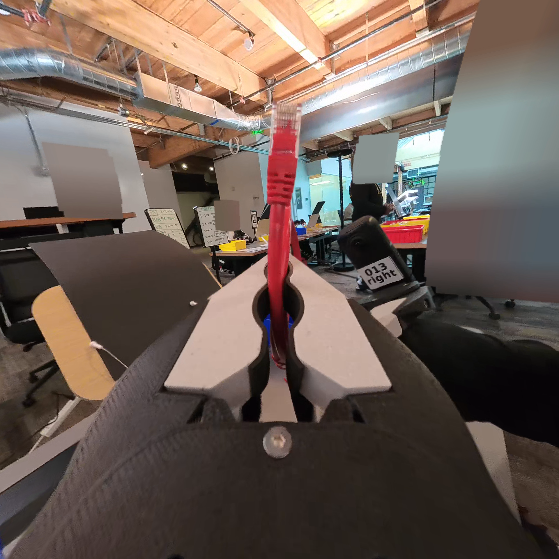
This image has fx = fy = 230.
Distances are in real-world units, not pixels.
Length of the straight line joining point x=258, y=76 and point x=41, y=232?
4.35 meters
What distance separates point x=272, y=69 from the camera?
3.95 meters
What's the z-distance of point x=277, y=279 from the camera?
0.10 meters
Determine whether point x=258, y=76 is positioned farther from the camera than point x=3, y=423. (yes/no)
yes
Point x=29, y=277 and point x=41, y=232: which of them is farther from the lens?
point x=29, y=277
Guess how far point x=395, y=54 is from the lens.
2.98 meters
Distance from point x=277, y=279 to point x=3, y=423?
2.48 meters
